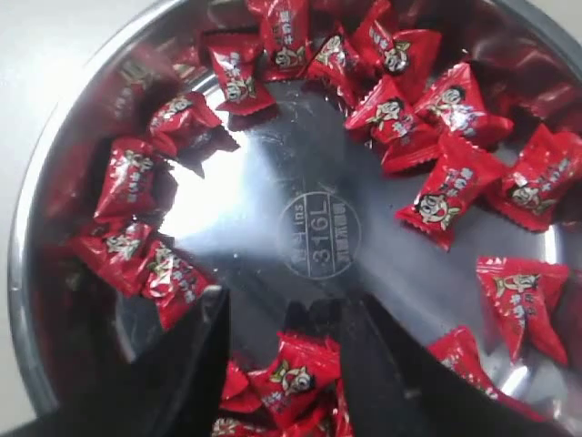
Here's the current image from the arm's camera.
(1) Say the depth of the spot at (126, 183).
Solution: 192 mm, roughly.
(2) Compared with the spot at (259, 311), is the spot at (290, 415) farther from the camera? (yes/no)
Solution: no
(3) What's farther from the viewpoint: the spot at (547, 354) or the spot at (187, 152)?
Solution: I think the spot at (187, 152).
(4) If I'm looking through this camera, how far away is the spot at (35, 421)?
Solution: 60 mm.
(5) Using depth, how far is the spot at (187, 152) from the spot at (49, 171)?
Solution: Around 58 mm, point to point.
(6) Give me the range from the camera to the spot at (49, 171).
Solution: I'd estimate 183 mm.
